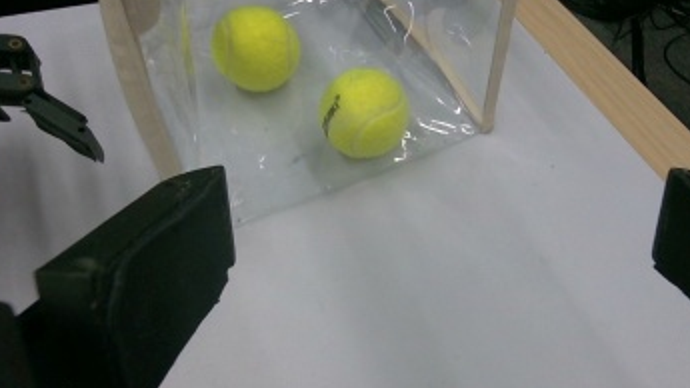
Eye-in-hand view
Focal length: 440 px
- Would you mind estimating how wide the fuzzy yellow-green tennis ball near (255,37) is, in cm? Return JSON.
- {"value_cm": 6.3}
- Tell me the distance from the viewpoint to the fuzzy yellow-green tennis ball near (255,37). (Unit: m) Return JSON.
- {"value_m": 0.316}
